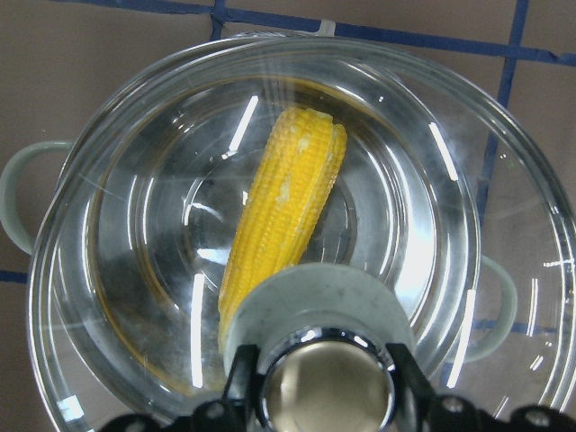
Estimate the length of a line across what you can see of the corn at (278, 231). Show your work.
Actual span ~ 4.7 cm
Edges: (241, 218), (307, 242)
Apparent span = sqrt((307 - 241)**2 + (242 - 218)**2) = 70 px
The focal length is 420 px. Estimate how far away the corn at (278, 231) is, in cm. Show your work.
Distance from the camera = focal length * actual span / apparent span = 420 * 4.7 / 70 = 28.2 cm
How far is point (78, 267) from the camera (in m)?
0.20
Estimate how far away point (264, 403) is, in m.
0.13
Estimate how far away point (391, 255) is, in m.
0.29
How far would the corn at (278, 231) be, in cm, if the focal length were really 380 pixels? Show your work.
Distance from the camera = focal length * actual span / apparent span = 380 * 4.7 / 70 = 25.5 cm
